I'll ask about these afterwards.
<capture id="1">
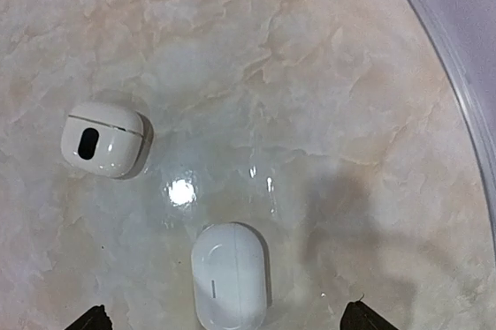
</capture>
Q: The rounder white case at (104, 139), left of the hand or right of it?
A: Left
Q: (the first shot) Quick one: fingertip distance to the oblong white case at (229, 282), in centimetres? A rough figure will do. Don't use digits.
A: Six centimetres
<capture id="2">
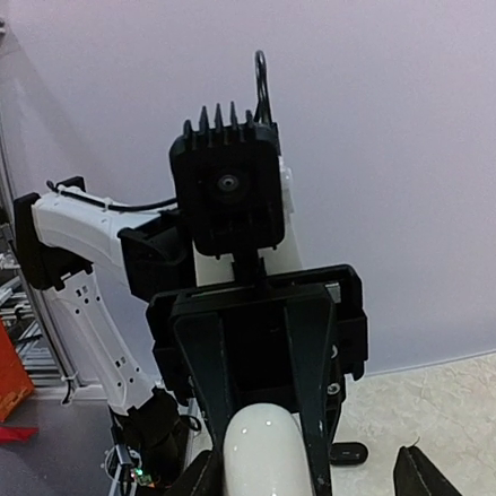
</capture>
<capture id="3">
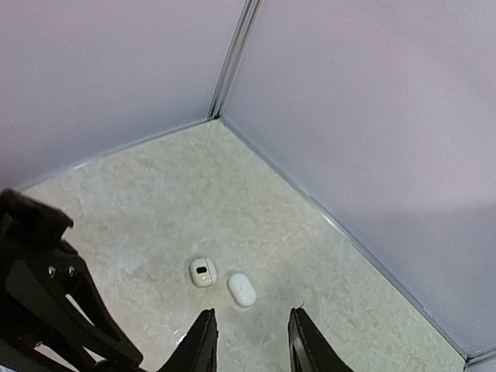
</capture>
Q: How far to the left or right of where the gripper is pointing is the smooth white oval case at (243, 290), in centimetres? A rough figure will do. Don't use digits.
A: Left by one centimetre
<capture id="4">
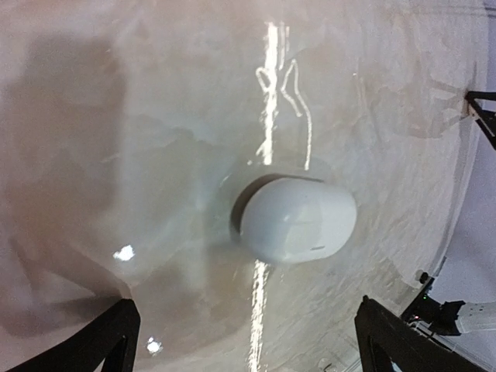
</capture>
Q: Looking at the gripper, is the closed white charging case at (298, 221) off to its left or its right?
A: Right
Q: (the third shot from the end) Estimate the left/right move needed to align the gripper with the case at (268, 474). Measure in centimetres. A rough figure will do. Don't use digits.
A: Left by one centimetre
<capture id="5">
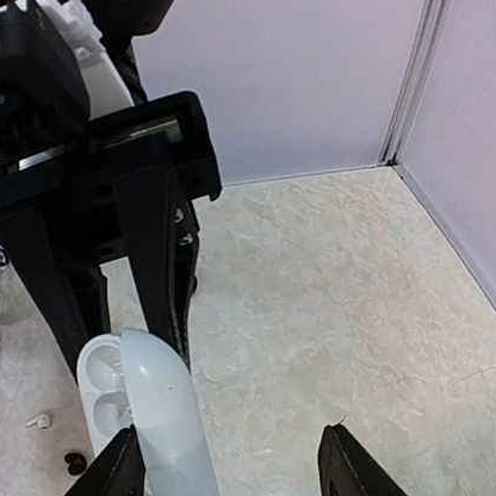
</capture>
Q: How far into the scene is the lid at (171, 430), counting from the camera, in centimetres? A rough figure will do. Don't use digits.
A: Nine centimetres
